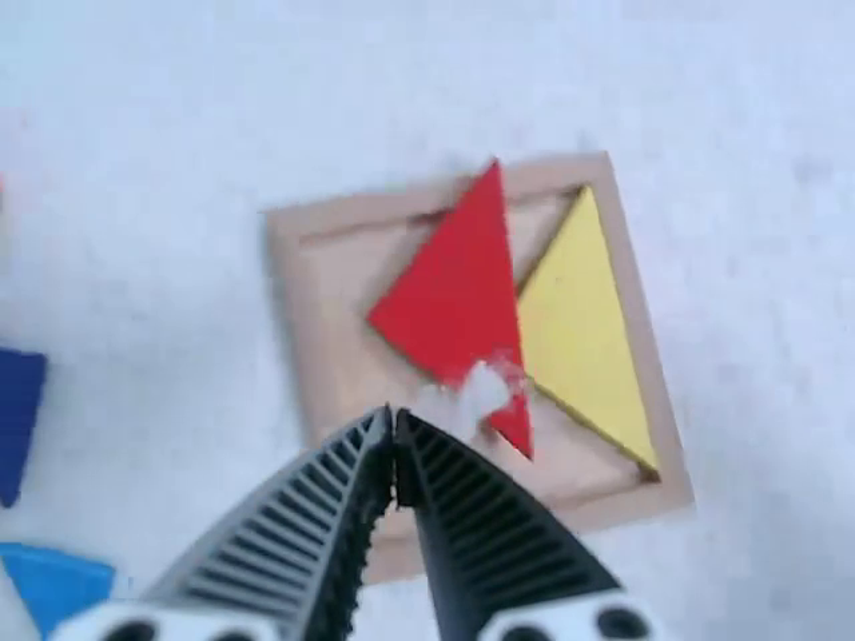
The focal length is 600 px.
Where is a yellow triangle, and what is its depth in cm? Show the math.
Pixel: (581, 335)
Edge pixels: (524, 352), (626, 328)
Apparent span = √((626 - 524)² + (352 - 328)²) = 105 px
Real span ≈ 3.7 cm
Distance from the camera = focal length × real span / apparent span = 600 × 3.7 / 105 = 21.1 cm
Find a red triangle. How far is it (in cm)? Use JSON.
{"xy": [454, 301], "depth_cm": 20.7}
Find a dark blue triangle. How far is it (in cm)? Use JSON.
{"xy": [16, 402], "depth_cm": 18.7}
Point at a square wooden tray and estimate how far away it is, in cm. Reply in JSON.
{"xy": [327, 322], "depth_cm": 20.7}
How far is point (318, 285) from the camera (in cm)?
20.8
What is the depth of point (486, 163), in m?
0.218
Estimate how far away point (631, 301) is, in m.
0.214
